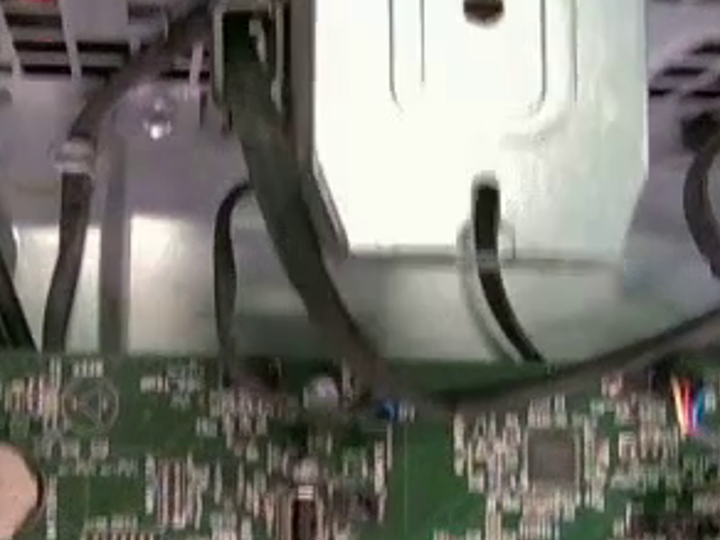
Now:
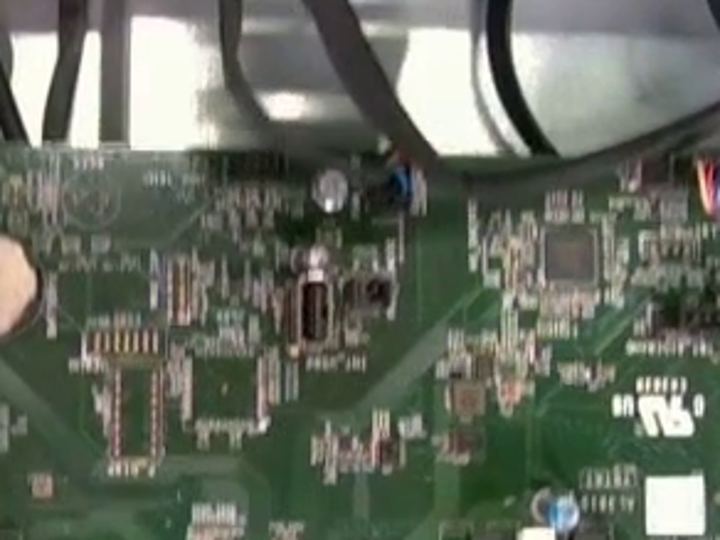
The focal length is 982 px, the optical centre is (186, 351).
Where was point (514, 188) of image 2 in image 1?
[497, 400]
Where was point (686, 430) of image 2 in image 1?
out of view
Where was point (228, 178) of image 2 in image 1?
[223, 385]
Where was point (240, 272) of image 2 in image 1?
[233, 477]
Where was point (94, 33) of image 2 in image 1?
[95, 227]
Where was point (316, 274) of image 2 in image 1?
[306, 491]
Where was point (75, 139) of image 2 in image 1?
[75, 336]
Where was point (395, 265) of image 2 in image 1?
[383, 469]
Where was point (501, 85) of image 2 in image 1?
[488, 289]
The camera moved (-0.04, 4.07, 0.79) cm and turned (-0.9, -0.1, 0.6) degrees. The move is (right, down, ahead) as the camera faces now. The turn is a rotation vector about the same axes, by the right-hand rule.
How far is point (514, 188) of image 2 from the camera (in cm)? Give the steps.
Same point in image 1: (497, 400)
Lens distortion: small
Corrected for the turn = (497, 400) rotated by (0.9, 0.1, -0.6) degrees = (499, 381)
Disparity in y = 381 − 188 = 193 px
Pixels from centre = 381 − 351 = 30 px
Depth = (focal length × move down − pixels from centre × move ahead) / disparity = (982 × 4.07 − 30 × 0.79) / 193 = (3996.74 − 23.7) / 193 = 3973.04 / 193 = 20.6 cm
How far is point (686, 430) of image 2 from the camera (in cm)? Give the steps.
Same point in image 1: out of view, so can't triangulate
Depth ≈ 20.9 cm
